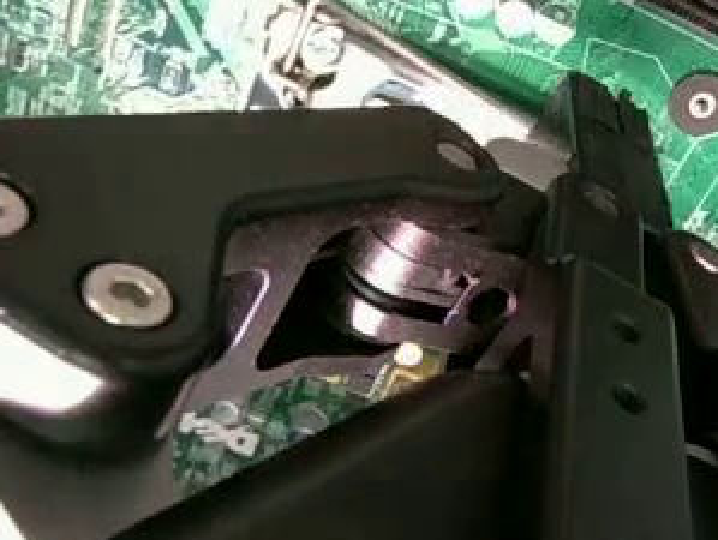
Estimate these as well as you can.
The spot at pixel (x=210, y=421) and the spot at pixel (x=515, y=524): which is further from the camera?
=> the spot at pixel (x=210, y=421)
How far off is the spot at pixel (x=234, y=411) from whoever took this picture? Use centimetres. Roughly is fine.
=> 23 centimeters
Measure the straight-line distance from the spot at pixel (x=106, y=248) to the spot at pixel (x=515, y=524). Use centimetres. Roughly is fine.
=> 4 centimeters
